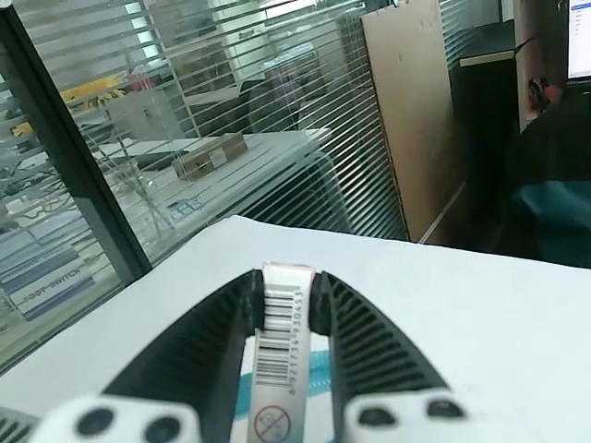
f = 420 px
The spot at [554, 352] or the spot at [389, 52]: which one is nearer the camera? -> The spot at [554, 352].
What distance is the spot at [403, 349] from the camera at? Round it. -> 9 centimeters.
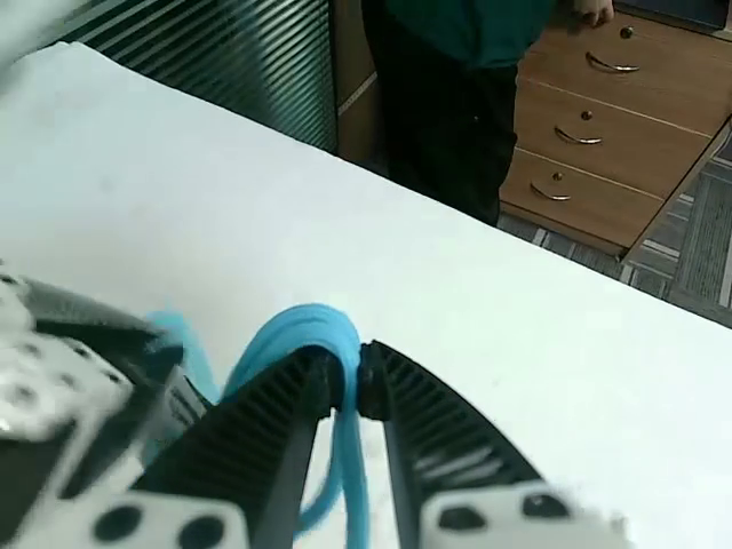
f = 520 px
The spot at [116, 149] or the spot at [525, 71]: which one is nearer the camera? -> The spot at [116, 149].
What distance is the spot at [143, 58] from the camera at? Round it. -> 77 centimeters.
